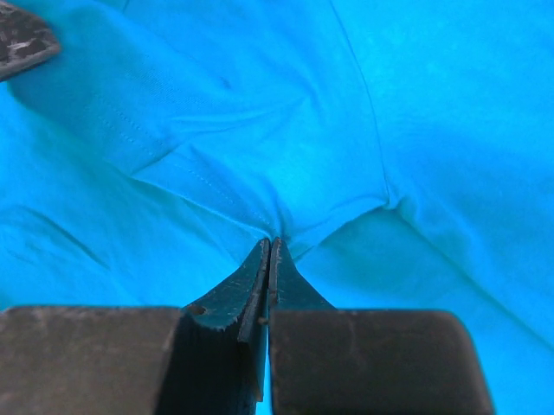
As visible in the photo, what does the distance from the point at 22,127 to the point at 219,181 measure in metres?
0.131

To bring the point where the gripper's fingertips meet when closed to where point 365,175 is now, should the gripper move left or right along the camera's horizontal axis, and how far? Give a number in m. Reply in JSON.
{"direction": "right", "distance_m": 0.045}

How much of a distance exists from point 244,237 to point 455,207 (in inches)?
4.27

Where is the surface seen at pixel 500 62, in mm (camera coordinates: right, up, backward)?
(93, 61, -144)

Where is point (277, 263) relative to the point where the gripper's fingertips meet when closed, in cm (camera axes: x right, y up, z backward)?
(0.3, 0.0, 3.7)

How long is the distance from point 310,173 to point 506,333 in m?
0.139

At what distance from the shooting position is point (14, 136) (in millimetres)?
202

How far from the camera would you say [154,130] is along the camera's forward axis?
0.571 feet

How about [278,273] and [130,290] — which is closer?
[278,273]

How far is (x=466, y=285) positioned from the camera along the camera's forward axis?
0.178 meters

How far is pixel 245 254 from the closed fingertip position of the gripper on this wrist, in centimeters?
4.6

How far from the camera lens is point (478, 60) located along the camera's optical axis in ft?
0.477

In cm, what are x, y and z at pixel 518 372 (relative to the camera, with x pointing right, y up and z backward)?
(13.1, -9.3, -18.8)

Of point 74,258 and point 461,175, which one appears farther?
point 74,258

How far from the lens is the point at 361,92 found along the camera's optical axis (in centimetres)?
15.8

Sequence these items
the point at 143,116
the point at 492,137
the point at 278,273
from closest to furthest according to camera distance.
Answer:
1. the point at 278,273
2. the point at 492,137
3. the point at 143,116

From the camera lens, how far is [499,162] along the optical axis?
15.6 cm

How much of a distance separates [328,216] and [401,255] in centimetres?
4.6

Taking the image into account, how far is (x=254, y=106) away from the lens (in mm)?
161

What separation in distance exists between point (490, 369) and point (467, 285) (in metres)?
0.056

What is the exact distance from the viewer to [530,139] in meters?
0.151

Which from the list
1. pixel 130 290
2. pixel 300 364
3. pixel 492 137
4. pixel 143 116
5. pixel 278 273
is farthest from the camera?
pixel 130 290

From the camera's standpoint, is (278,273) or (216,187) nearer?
(278,273)

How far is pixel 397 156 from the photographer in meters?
0.164

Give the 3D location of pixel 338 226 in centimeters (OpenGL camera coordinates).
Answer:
(2.7, -1.1, -17.2)

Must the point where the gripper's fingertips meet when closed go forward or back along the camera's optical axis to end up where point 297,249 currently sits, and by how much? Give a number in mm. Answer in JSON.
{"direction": "forward", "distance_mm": 30}
